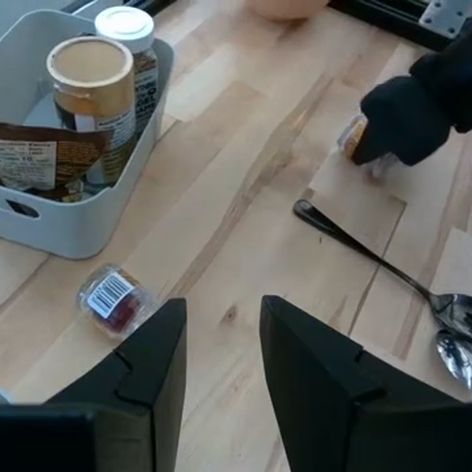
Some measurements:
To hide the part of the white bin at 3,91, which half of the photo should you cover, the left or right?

left

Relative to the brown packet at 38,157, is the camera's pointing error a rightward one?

yes

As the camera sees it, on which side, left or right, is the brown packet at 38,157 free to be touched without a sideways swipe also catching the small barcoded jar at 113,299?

left

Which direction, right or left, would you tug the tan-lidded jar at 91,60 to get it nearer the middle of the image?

right

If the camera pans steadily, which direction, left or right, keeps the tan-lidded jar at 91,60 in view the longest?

left

